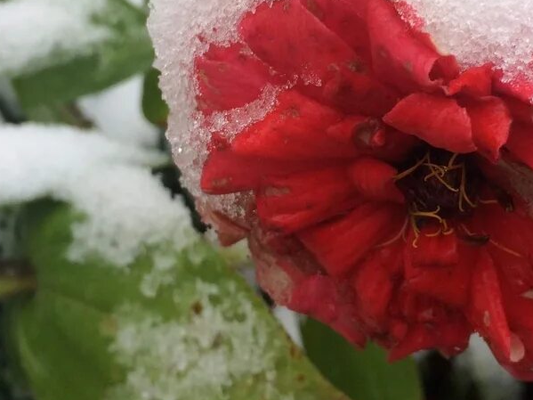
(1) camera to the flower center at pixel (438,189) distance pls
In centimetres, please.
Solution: 14.0 centimetres
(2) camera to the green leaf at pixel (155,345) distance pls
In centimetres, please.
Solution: 16.8 centimetres
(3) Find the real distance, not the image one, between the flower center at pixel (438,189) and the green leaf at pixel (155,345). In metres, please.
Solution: 0.054 metres
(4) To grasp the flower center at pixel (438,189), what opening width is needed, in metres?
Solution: 0.010 metres
